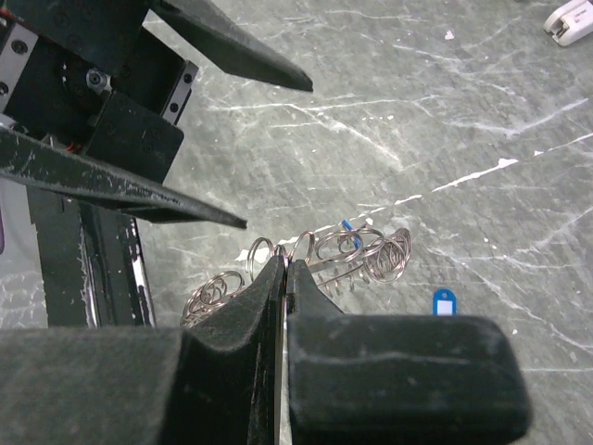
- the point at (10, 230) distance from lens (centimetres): 43.8
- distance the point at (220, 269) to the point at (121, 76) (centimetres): 24.2
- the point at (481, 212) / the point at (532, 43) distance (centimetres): 22.8
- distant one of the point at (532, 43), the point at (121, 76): point at (532, 43)
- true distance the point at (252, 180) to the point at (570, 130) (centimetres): 36.1
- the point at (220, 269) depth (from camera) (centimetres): 40.2
